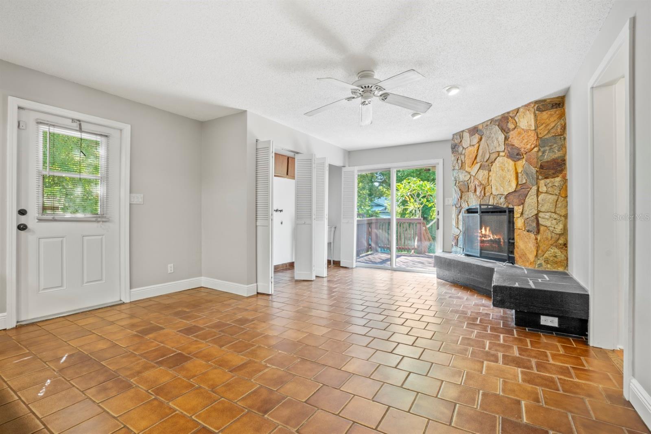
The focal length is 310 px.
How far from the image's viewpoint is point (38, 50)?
2.60 metres

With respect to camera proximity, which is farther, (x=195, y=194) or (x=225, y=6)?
(x=195, y=194)

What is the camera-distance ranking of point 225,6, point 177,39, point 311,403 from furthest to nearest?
point 177,39, point 225,6, point 311,403

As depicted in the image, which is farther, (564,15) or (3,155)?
(3,155)

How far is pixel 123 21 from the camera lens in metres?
2.21

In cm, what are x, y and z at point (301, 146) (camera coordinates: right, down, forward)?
(-40, -118, 519)

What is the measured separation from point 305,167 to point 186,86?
6.94ft

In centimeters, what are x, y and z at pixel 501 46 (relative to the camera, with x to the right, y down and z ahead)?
(142, -137, 249)

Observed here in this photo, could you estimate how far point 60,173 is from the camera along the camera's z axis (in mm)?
3172

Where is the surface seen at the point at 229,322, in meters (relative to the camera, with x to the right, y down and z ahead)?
(-0.93, 1.03, 3.00)

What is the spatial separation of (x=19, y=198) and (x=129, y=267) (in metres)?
1.22

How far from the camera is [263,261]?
417 centimetres

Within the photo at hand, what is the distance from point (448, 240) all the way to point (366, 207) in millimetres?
1689

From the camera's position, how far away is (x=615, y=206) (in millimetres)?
2355

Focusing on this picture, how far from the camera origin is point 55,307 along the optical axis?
3.15m

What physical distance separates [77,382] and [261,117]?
11.3 feet

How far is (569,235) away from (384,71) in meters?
2.62

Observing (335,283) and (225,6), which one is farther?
(335,283)

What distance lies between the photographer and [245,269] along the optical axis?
13.3 feet

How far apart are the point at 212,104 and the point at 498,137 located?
378cm

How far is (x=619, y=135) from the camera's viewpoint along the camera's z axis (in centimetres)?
238

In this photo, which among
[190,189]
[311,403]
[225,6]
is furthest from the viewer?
[190,189]

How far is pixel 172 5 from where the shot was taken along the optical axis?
6.70ft
